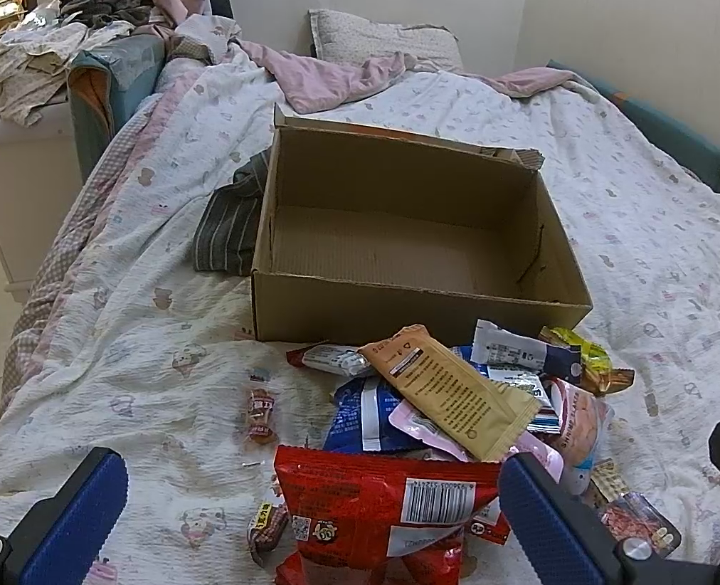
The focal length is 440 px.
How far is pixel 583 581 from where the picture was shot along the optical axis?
0.198 ft

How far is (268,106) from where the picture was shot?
2.668ft

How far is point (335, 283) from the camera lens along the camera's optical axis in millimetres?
303

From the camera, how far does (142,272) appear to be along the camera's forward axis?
16.21 inches

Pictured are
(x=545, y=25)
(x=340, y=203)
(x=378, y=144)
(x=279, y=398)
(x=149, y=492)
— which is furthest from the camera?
(x=545, y=25)

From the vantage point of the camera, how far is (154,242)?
444 millimetres

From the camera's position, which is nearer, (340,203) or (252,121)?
(340,203)

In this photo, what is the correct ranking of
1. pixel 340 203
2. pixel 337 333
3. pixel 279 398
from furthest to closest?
pixel 340 203 → pixel 337 333 → pixel 279 398

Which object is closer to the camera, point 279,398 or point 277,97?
point 279,398

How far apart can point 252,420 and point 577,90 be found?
140.8cm

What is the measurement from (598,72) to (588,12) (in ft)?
0.906

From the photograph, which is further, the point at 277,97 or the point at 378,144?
the point at 277,97

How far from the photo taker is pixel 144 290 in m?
0.380

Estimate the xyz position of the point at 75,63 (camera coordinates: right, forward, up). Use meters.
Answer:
(-0.355, 0.424, 0.310)

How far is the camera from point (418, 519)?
17.3 centimetres

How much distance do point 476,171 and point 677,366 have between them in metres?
0.321

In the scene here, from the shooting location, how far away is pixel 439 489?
0.178m

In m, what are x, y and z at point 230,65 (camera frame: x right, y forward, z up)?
(-0.243, 0.762, 0.458)

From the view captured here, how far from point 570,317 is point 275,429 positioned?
10.11 inches

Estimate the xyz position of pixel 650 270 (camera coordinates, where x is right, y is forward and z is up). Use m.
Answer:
(0.435, 0.551, 0.041)

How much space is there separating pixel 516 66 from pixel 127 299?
2.032m

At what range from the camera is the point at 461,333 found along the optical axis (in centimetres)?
36.1

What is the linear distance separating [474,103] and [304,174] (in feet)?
2.515
